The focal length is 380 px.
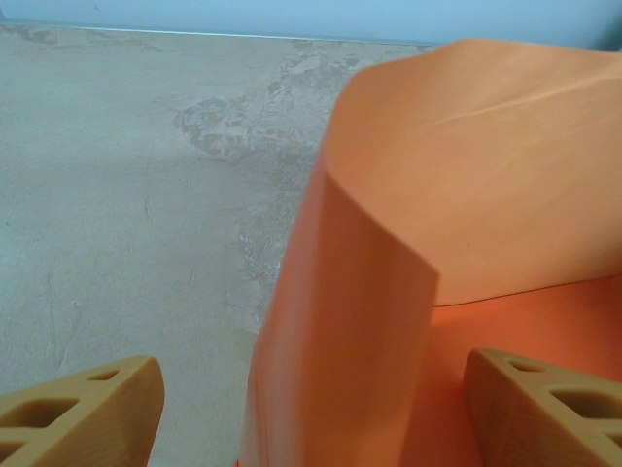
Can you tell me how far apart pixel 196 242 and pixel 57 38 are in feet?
0.93

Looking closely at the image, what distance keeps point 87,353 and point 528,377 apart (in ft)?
0.74

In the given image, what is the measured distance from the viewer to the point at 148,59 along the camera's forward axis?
381mm

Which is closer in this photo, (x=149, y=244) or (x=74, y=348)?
(x=74, y=348)

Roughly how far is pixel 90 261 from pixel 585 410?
265 mm

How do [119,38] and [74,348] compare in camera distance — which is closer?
[74,348]

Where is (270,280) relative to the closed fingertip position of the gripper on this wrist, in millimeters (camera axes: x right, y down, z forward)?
(-26, 0, 172)

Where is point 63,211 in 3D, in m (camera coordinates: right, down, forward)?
(-0.173, -0.014, 0.266)

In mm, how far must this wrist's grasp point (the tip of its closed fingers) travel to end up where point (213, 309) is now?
165

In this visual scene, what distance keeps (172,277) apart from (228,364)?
2.75 inches

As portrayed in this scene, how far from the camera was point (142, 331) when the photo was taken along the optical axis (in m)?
0.23

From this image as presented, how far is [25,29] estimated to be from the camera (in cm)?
37.3

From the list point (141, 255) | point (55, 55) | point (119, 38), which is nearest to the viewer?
point (141, 255)

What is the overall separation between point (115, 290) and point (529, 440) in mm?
238

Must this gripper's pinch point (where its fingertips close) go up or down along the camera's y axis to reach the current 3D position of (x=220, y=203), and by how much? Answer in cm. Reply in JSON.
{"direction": "up", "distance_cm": 5.5}

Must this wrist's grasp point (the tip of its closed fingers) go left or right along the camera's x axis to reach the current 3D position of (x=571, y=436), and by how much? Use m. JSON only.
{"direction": "right", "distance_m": 0.040}

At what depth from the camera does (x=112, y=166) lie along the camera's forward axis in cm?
29.6

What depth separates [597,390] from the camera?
0.229 feet

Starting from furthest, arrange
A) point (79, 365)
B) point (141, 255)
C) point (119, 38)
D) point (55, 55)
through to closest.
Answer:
point (119, 38) > point (55, 55) > point (141, 255) > point (79, 365)

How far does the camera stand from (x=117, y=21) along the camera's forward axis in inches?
17.92

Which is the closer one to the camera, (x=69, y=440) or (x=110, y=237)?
(x=69, y=440)

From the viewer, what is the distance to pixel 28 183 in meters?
0.27

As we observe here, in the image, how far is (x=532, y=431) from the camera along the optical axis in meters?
0.07

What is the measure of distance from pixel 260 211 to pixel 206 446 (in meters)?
0.16

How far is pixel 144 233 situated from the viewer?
26.8 centimetres

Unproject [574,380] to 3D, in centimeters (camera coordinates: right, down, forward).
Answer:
(5.2, 2.9, 7.3)

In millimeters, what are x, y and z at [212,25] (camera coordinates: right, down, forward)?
(-122, -264, 484)
